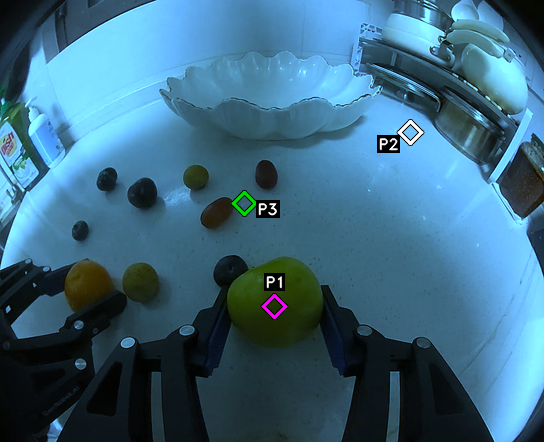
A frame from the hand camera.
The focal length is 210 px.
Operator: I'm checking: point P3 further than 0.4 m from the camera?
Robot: No.
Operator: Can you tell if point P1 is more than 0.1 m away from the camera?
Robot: No.
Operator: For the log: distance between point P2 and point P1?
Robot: 0.340 m.
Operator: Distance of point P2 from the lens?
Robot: 0.258 m.
